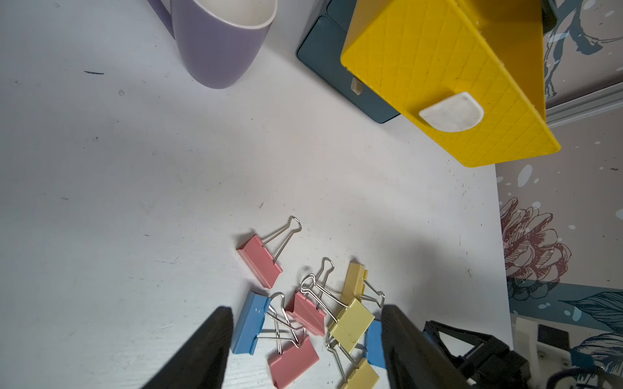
<question>If a point cloud filter discards everything nearer than a cutoff distance, which of the purple mug or the pink clip at pixel x=301, y=308 could survive while the other is cut?</question>
<answer>the pink clip</answer>
<question>To bring the purple mug and the gripper together by moving only the gripper, which way should it go in the camera view: left or right?</question>
<answer>left</answer>
